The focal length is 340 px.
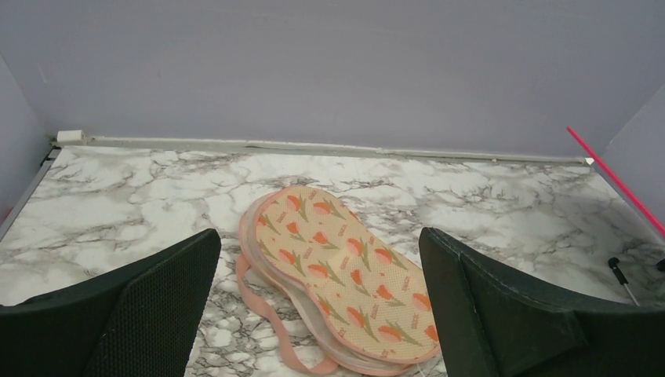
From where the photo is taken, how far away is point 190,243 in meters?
0.12

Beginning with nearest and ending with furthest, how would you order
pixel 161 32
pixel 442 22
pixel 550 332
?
pixel 550 332 → pixel 161 32 → pixel 442 22

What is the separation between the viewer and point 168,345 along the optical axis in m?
0.10

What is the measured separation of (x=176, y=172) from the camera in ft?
1.89

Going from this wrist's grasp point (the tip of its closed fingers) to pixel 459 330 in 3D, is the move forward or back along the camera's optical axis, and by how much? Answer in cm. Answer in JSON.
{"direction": "back", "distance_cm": 4.5}

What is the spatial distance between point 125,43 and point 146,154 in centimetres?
17.9

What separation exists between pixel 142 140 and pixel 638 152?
3.397 ft

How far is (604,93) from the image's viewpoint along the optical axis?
70.2 cm

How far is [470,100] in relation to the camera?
2.202ft

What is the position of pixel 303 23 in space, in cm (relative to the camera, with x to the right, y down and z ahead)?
(-5.0, -26.4, 52.6)

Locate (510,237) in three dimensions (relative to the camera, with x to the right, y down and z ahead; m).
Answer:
(0.307, 0.079, 0.595)

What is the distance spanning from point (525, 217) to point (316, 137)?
431 mm

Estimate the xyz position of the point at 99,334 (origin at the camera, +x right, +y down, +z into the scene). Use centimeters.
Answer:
(-5.0, 3.0, 7.1)

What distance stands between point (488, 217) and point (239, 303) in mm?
457

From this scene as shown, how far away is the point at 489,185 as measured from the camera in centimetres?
68.7

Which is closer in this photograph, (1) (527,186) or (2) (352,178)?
(2) (352,178)

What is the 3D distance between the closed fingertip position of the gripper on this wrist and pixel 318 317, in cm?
28.5

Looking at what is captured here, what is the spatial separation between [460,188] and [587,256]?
245 millimetres

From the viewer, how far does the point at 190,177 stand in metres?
0.57

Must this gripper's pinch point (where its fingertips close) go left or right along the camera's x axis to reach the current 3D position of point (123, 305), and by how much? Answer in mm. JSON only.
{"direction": "left", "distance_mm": 43}

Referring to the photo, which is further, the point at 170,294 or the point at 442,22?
the point at 442,22

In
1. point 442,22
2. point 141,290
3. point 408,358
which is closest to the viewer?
point 141,290

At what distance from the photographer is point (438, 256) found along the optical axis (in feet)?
0.40

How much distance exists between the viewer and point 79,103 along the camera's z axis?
22.56 inches

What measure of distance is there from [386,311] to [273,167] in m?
0.32

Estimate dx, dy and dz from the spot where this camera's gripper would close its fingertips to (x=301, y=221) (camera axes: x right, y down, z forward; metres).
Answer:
(-0.044, 0.024, 0.366)

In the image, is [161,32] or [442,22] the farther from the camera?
[442,22]
